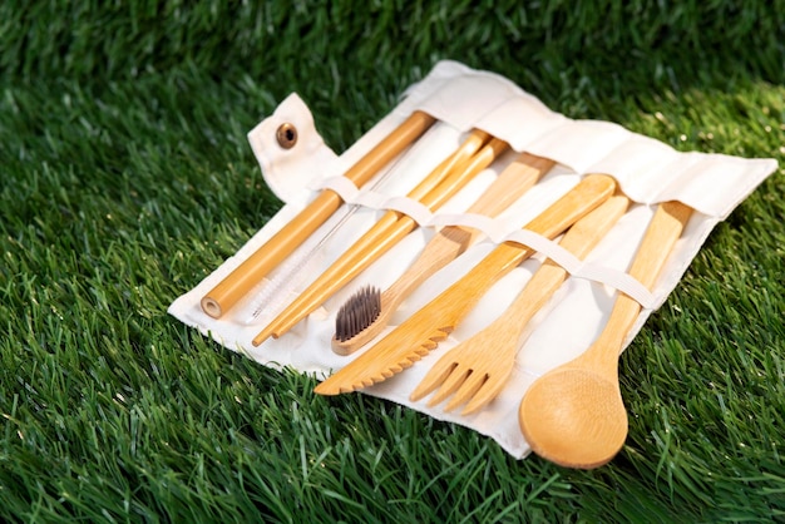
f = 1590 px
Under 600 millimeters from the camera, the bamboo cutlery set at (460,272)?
no
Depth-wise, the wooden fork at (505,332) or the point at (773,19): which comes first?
the wooden fork at (505,332)
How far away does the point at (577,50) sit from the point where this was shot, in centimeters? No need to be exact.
109 centimeters
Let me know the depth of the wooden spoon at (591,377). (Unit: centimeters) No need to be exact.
77 centimeters
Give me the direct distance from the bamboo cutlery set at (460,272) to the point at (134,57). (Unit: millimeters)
368 millimeters
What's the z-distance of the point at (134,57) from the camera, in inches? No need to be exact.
43 inches
